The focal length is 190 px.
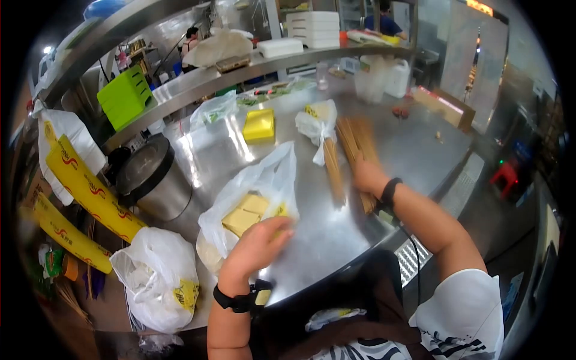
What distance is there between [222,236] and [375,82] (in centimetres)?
95.7

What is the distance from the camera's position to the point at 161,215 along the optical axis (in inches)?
18.14

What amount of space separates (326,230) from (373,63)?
88.0cm

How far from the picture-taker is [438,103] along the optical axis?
853mm

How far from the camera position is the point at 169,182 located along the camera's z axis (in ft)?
1.48

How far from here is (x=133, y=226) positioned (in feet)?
1.15

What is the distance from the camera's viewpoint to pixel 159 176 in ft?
1.28

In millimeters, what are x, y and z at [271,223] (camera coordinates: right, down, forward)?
(-32, 85, 311)

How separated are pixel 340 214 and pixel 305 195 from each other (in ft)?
0.36

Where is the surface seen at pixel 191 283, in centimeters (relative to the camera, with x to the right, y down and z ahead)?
(-20.6, 22.8, 29.6)

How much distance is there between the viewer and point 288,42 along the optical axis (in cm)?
44.6

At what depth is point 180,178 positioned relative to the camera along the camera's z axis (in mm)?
503

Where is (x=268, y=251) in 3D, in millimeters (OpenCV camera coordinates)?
(-34, 124, 277)

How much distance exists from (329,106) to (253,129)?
0.995 feet

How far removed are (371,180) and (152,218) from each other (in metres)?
0.63

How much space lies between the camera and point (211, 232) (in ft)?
1.16

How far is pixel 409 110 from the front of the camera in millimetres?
752
